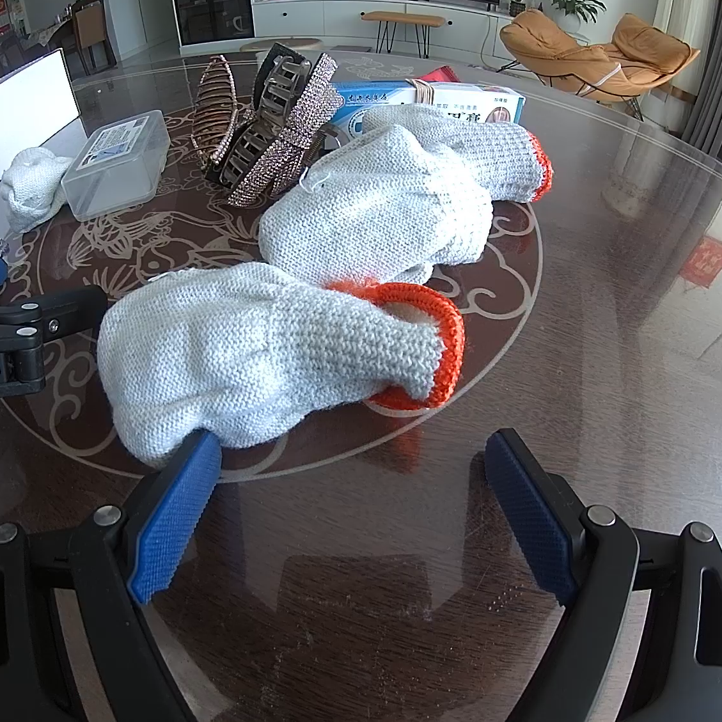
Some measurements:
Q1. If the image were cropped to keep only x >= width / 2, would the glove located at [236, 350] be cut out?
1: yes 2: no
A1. 1

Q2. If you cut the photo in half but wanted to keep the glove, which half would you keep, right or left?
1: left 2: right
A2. 1

